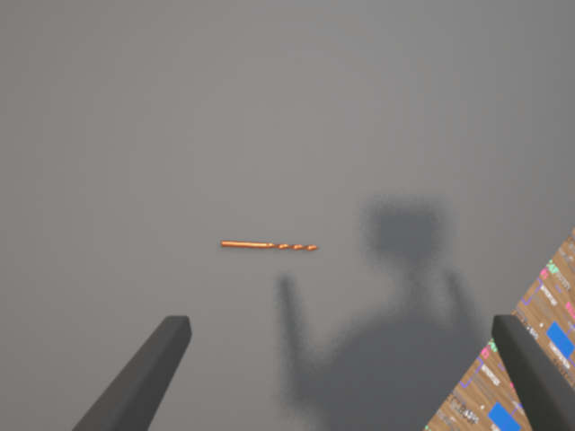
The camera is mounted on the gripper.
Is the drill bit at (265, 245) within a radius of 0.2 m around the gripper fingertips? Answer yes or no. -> Yes
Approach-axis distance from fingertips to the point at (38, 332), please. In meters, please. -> ~0.058 m
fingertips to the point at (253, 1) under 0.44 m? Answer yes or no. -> Yes
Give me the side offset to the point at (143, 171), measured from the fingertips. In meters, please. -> Left by 0.096 m
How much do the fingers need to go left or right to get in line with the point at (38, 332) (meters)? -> Left by 0.135 m
